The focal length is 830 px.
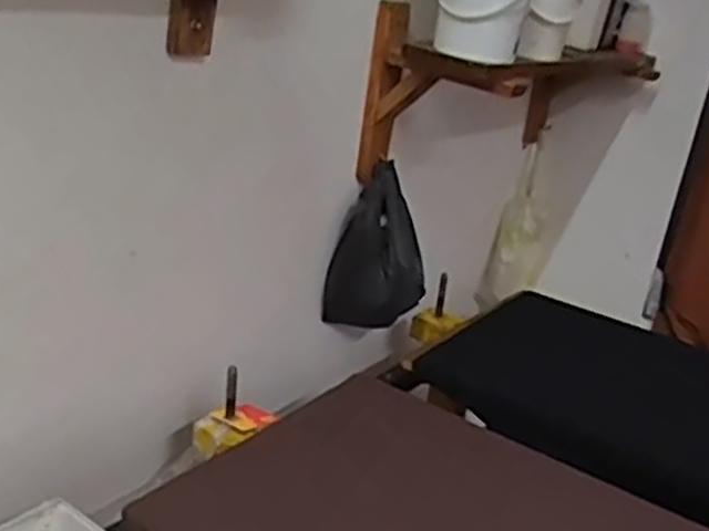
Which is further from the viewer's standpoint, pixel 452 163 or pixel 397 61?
pixel 452 163

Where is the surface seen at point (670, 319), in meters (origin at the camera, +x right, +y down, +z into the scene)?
(0.616, 0.105, 1.624)

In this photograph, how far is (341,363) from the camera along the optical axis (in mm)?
1350

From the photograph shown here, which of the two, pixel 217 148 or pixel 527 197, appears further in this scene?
pixel 527 197

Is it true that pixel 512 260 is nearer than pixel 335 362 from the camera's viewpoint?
No

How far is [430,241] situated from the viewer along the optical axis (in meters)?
1.73

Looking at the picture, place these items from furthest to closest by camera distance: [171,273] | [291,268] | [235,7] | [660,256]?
[660,256] → [291,268] → [171,273] → [235,7]

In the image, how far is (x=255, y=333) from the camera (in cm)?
118.1

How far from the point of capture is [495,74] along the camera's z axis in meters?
0.98

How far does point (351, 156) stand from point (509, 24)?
29.0 centimetres

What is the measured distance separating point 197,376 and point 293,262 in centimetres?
20.9

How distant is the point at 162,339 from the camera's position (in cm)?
111.8

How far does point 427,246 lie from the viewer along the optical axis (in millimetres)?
1732

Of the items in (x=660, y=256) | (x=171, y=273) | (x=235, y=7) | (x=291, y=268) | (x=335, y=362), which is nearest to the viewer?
(x=235, y=7)

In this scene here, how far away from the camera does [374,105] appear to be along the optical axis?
3.815 ft

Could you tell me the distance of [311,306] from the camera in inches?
50.25

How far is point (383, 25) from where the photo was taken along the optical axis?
1125mm

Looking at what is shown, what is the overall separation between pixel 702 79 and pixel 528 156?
0.34 m

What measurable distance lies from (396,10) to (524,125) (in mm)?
549

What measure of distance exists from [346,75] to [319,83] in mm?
51

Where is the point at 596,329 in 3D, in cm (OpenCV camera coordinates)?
(39.1, 10.3, 134.6)

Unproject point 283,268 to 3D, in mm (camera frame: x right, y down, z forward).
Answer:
(-102, 4, 1185)

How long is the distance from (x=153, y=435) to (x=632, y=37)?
1028 millimetres
